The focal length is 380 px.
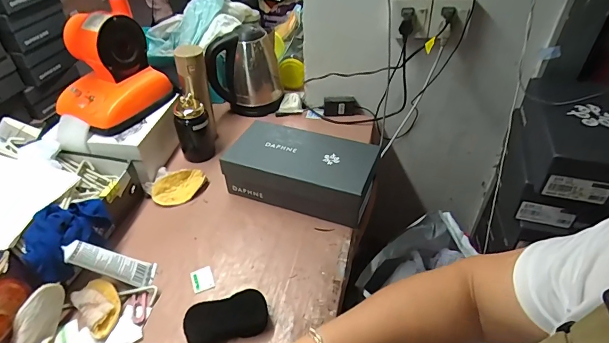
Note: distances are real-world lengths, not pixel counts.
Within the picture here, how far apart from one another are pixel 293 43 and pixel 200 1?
0.311 meters

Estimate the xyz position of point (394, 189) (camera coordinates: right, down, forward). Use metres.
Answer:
(0.283, 0.058, 1.180)

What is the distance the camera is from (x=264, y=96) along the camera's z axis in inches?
41.92

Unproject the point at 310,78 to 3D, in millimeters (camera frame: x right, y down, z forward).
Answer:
(16, -241, 971)

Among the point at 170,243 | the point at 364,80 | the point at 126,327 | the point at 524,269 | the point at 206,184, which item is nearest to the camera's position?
the point at 524,269

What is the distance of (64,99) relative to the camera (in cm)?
81.1

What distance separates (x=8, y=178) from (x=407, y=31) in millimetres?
889

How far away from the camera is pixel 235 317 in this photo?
1.921 feet

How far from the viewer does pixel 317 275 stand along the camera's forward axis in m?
0.663

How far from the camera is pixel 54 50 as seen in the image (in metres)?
1.022

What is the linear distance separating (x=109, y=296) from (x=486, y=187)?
1040 mm

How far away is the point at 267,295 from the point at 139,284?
22.0cm

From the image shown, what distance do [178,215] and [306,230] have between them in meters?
0.268

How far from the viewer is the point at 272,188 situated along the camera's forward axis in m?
0.755

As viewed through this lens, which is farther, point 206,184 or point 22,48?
point 22,48

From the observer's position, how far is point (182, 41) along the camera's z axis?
104.4 cm

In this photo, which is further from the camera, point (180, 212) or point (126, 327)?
point (180, 212)

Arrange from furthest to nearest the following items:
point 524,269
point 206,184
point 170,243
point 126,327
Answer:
point 206,184, point 170,243, point 126,327, point 524,269

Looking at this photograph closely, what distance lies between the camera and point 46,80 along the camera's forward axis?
1.030 metres

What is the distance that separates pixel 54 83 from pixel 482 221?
130.5 cm

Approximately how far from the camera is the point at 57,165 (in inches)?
29.39

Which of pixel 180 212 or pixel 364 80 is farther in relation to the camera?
pixel 364 80

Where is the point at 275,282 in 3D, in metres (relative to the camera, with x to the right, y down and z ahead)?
(-0.050, 0.193, 0.655)
